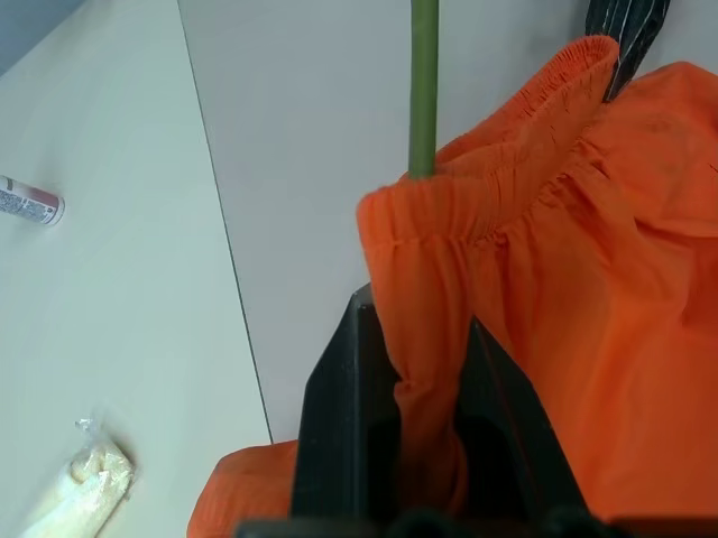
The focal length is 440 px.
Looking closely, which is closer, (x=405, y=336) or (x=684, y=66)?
(x=405, y=336)

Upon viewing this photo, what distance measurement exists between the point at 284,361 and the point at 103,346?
8.09 inches

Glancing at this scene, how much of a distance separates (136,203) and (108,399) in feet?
0.63

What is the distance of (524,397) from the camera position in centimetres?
6.3

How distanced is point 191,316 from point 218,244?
0.07 metres

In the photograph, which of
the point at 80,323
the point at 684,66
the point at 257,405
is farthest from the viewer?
the point at 80,323

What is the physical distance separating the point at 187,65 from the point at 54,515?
0.43 metres

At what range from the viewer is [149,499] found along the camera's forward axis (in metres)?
0.34

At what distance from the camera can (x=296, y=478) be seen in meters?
0.06

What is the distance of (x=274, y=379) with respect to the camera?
323 millimetres

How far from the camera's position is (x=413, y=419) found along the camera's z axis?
0.06 m

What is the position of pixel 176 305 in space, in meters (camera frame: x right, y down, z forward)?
(-0.157, 0.030, 0.385)

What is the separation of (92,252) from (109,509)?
0.819ft

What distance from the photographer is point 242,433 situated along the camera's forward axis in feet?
1.06

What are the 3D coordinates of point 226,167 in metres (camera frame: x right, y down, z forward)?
(-0.119, -0.094, 0.402)

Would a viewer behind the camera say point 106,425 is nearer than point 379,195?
No

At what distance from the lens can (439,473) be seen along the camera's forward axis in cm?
6.3

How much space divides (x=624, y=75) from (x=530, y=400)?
0.18 metres

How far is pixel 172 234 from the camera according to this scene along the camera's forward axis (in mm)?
410

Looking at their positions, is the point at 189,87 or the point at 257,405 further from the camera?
the point at 189,87

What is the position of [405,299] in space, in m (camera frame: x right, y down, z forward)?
(0.007, 0.004, 0.061)

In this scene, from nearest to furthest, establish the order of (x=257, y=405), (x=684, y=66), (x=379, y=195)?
(x=379, y=195) < (x=684, y=66) < (x=257, y=405)

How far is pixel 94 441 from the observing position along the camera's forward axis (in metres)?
0.38
